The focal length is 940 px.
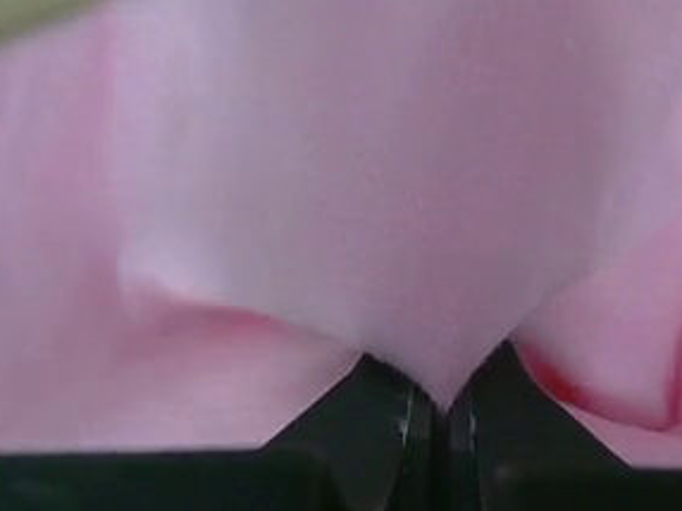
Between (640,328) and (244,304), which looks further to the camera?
(244,304)

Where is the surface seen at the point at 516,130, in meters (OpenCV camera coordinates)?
(0.032, -0.023, 0.169)

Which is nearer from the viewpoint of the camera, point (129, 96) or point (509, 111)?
point (509, 111)

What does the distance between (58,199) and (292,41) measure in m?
0.066

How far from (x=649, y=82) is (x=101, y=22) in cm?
11.6

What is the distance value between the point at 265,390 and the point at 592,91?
8.6cm

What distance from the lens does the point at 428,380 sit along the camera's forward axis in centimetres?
10.6

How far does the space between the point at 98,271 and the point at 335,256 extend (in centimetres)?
6.0

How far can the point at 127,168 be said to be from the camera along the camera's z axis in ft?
0.676

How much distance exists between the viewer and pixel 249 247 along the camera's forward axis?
19.0cm

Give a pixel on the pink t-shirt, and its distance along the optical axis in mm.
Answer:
[652,68], 159 mm

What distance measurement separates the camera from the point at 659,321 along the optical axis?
0.169 m

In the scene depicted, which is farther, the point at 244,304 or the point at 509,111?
the point at 244,304

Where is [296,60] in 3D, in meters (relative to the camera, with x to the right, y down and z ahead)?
(-0.008, -0.038, 0.185)

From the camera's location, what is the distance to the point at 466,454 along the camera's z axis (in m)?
0.085

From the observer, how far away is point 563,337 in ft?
0.560

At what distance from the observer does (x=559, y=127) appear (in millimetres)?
166

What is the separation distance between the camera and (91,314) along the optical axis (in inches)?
8.38
